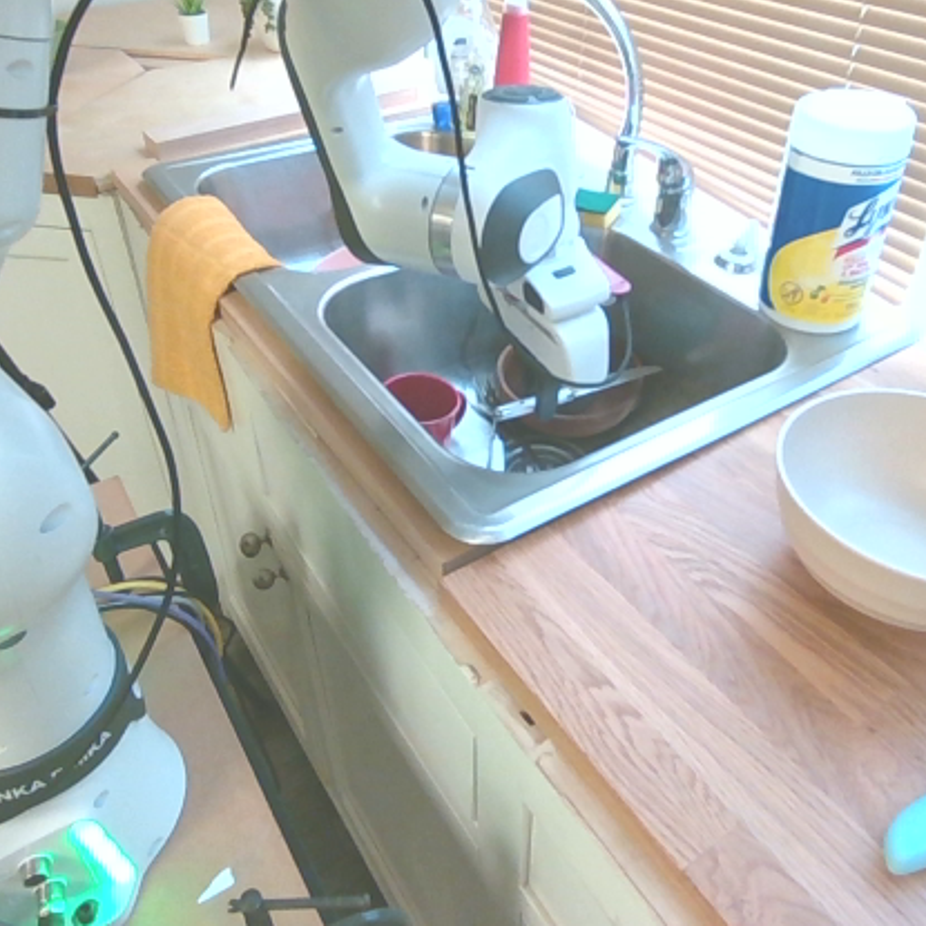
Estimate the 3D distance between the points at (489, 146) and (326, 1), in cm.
21.2
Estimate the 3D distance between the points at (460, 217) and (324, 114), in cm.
12.1
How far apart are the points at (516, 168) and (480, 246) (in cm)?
7.0
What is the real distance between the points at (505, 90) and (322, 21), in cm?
22.9
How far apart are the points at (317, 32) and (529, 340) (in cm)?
39.0
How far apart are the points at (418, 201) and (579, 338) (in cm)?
18.7
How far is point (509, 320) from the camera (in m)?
0.872
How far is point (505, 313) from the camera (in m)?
0.877
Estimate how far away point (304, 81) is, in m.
0.590
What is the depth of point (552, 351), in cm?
80.1
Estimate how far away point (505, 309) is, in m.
0.873
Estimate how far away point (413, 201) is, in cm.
67.3
